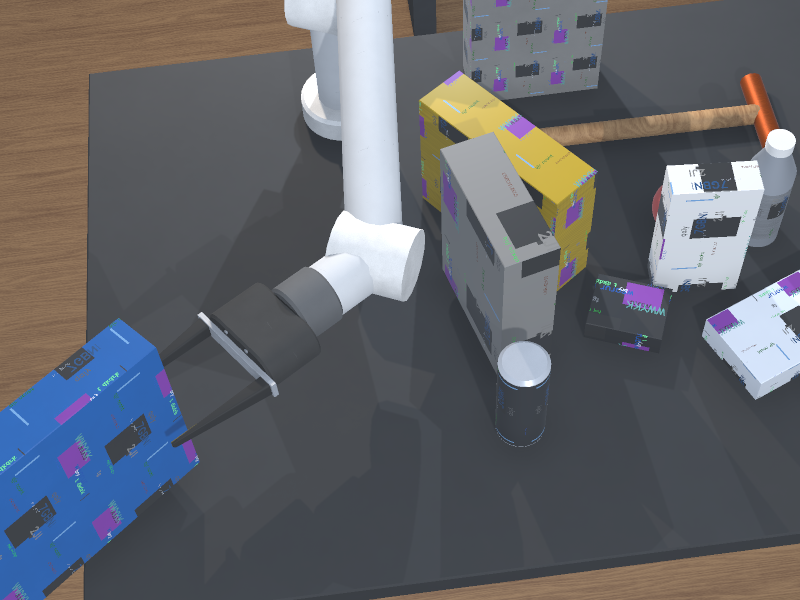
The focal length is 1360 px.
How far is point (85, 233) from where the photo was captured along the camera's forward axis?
2.71 meters

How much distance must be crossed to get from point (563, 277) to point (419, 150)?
0.27 m

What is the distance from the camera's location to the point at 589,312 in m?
1.49

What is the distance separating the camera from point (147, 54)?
2.98 m

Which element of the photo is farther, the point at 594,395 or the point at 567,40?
the point at 567,40

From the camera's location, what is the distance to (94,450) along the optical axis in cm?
127.0

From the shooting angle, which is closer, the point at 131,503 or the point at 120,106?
the point at 131,503

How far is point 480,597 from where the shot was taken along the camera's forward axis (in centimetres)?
225.2

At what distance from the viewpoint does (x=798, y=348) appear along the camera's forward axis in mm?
1451

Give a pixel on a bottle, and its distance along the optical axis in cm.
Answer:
[775,185], 147.7 cm

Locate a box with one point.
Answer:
(704, 225)

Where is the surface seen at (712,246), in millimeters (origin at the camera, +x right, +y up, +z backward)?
(338, 58, -1469)

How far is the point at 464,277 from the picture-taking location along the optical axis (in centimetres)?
147.9

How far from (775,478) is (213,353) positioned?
62.1cm

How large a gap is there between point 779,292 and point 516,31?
0.44 meters

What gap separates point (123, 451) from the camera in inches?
51.36

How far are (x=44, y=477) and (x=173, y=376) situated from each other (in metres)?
0.29

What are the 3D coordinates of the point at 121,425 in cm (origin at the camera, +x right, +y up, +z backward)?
(-26.3, -11.9, -128.1)

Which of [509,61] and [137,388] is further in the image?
[509,61]
